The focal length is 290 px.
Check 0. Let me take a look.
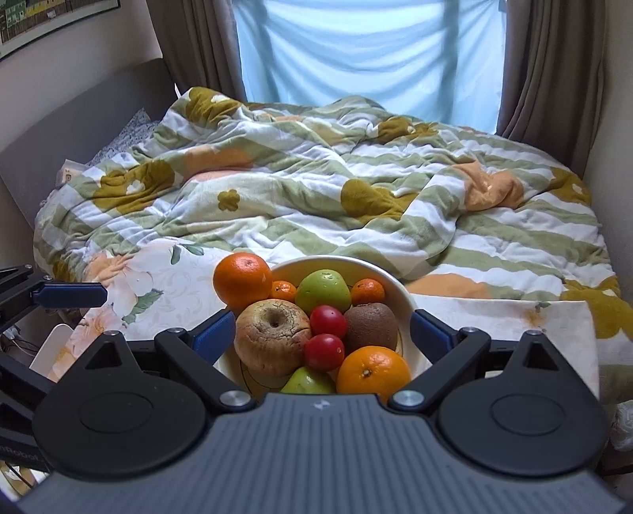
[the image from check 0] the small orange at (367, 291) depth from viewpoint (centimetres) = 27.6
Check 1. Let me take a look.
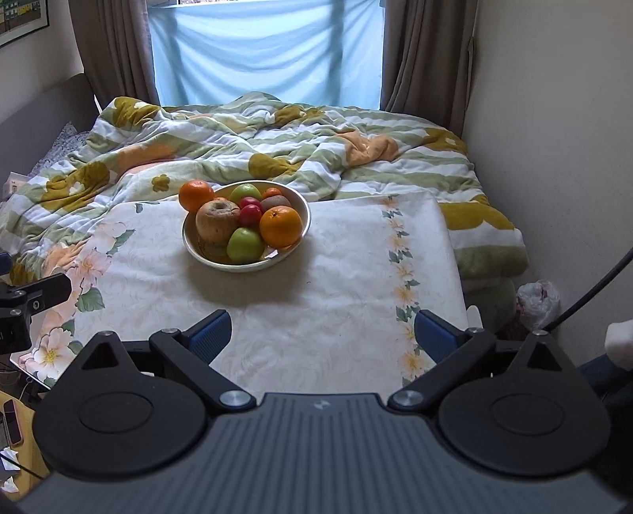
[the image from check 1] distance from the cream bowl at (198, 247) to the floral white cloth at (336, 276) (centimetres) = 20.5
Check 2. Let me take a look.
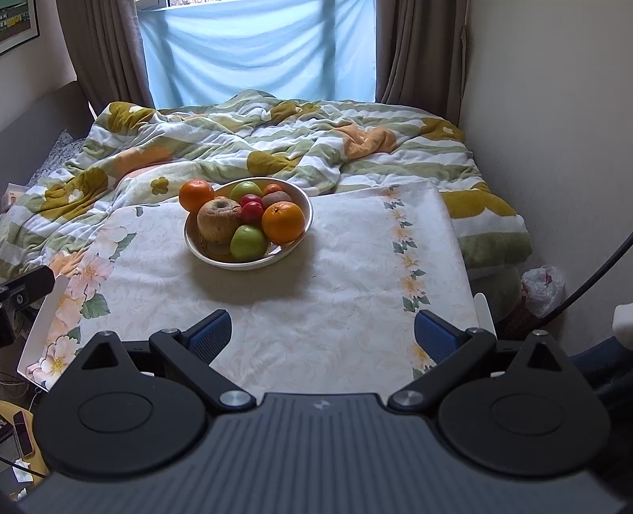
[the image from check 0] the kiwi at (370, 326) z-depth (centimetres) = 24.2
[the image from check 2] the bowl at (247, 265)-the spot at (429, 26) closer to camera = bowl at (247, 265)
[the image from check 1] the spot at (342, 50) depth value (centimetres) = 127.7
